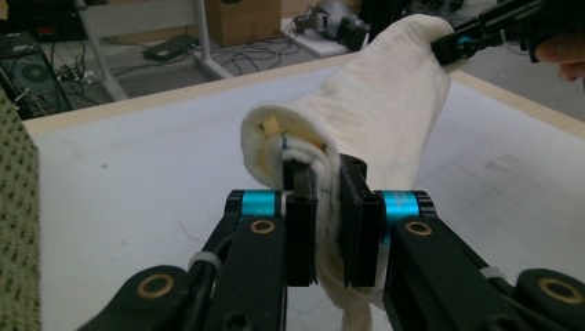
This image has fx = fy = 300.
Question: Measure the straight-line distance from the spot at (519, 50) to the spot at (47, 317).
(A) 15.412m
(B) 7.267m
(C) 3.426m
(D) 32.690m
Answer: (C) 3.426m

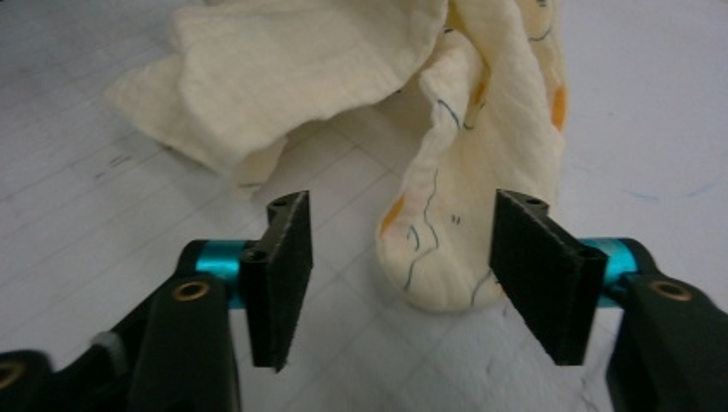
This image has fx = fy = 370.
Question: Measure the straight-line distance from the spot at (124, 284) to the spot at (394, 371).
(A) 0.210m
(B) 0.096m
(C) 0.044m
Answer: (B) 0.096m

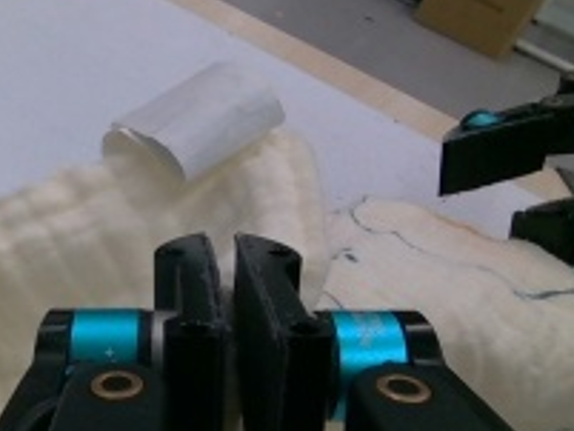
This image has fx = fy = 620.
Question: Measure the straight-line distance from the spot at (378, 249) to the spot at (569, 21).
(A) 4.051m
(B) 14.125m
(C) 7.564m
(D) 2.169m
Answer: (A) 4.051m

